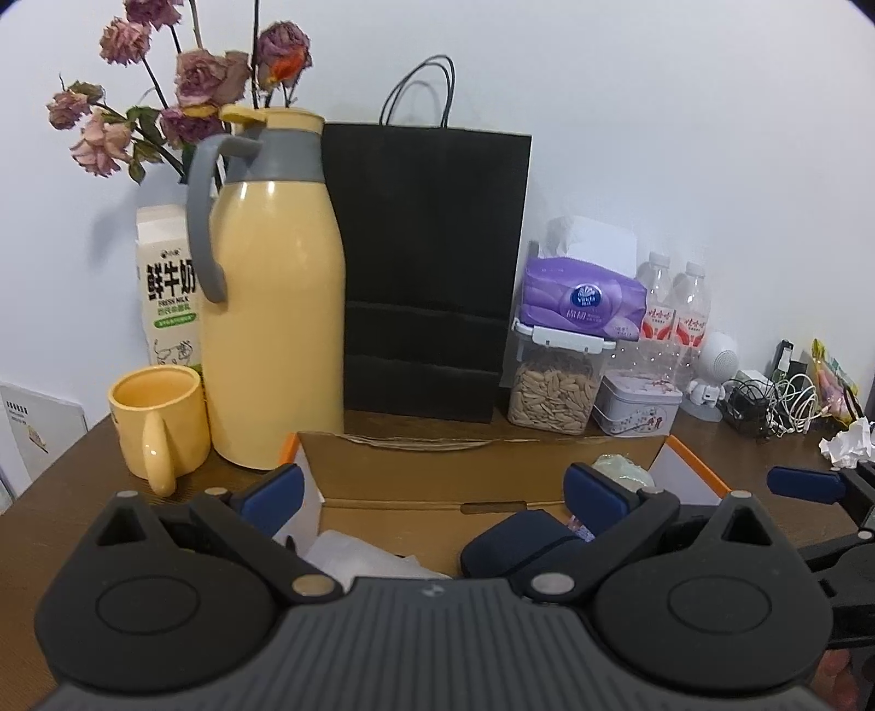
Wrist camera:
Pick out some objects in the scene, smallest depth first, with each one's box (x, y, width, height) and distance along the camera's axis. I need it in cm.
- yellow mug: [108, 365, 103, 132]; 27.6 cm
- yellow thermos jug: [187, 106, 158, 364]; 28.2 cm
- open cardboard box: [275, 433, 454, 143]; 32.3 cm
- milk carton: [136, 205, 65, 165]; 36.6 cm
- purple tissue pack: [519, 258, 128, 83]; 40.7 cm
- black paper bag: [323, 123, 208, 298]; 41.0 cm
- clear plastic food container: [508, 319, 107, 116]; 44.1 cm
- plastic water bottle: [636, 252, 39, 89]; 50.0 cm
- plastic water bottle: [668, 262, 43, 85]; 50.3 cm
- clear plastic food container: [605, 339, 94, 53]; 52.4 cm

